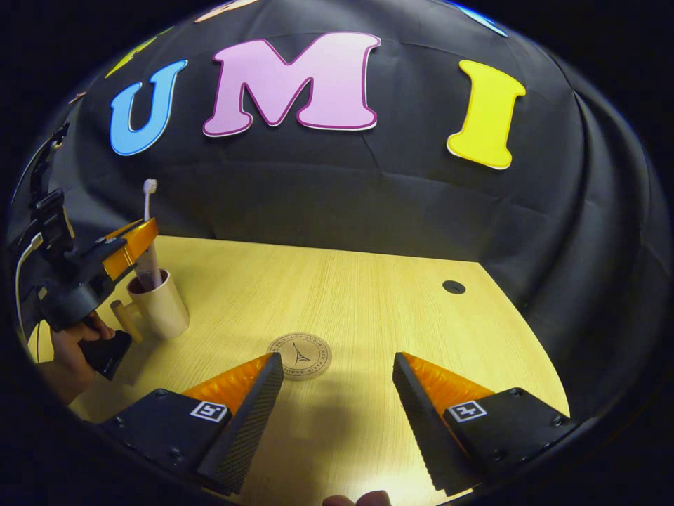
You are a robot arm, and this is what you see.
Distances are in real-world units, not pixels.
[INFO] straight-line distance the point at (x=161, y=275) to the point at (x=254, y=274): 20.3 centimeters
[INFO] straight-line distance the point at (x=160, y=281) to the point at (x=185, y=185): 35.8 centimeters
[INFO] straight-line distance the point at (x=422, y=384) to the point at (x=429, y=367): 1.8 centimeters
